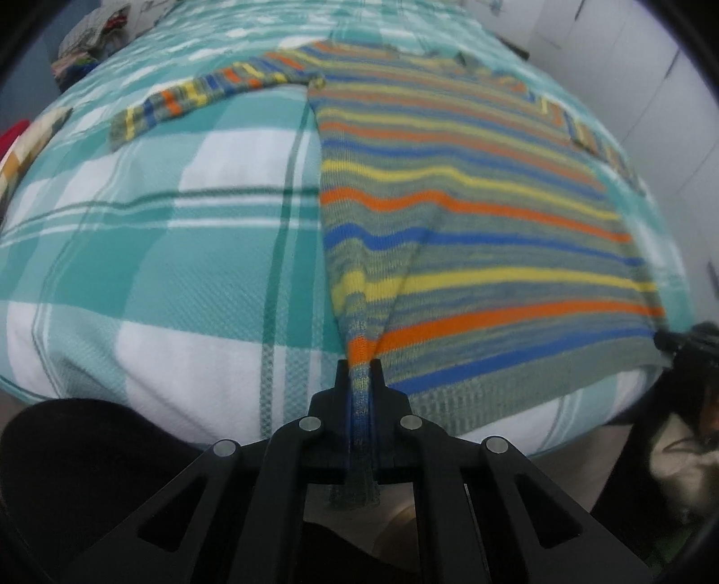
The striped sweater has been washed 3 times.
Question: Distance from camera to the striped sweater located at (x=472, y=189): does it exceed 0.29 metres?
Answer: No

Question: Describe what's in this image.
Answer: A black gripper is holding the bottom corner of a striped long-sleeved sweater spread out on a bed with a teal and white plaid cover.

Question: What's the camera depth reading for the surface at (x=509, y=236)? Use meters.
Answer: 0.159

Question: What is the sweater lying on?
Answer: The plaid bed cover

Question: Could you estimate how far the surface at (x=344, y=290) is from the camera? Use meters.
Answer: 0.125

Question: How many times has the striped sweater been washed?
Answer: 3 times

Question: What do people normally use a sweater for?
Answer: It's worn on the upper body to keep warm.

